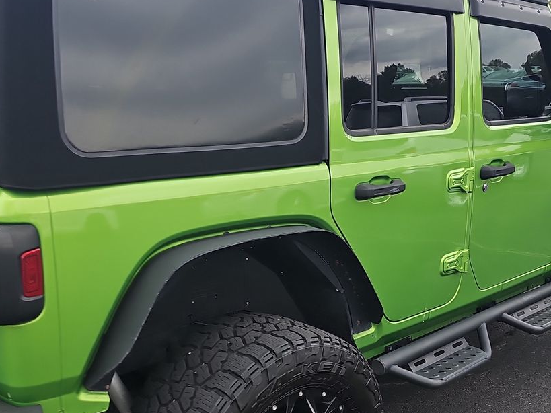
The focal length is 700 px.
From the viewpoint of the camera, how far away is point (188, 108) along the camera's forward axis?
81.0 inches

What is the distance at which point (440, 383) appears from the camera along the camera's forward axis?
2.86 m

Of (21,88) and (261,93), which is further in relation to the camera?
(261,93)

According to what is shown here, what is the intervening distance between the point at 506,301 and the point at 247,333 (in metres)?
1.94

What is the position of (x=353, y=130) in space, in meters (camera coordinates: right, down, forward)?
(0.28, -0.27, 2.54)

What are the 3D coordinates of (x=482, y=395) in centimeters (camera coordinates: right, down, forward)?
(112, 102, 370)

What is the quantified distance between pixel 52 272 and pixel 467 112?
6.47 ft

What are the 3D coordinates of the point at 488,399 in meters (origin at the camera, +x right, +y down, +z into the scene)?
(1.13, 1.03, 3.66)

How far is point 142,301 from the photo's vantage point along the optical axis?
1917 mm

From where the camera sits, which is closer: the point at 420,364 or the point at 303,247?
the point at 303,247

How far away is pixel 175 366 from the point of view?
6.62 feet

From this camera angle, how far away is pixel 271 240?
2.30m

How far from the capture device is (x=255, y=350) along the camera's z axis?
203 cm

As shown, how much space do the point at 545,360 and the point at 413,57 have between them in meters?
2.29

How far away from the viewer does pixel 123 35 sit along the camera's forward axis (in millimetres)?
1916

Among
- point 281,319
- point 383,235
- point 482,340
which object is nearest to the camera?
point 281,319

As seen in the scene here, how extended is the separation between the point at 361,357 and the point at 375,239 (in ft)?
1.61

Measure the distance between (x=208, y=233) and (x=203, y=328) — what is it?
313 millimetres

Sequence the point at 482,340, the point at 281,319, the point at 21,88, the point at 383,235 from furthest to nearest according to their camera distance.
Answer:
the point at 482,340
the point at 383,235
the point at 281,319
the point at 21,88

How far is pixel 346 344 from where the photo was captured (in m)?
2.28

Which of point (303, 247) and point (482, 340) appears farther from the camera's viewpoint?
point (482, 340)

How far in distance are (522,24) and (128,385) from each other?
2517mm

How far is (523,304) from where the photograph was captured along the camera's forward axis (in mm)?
3606
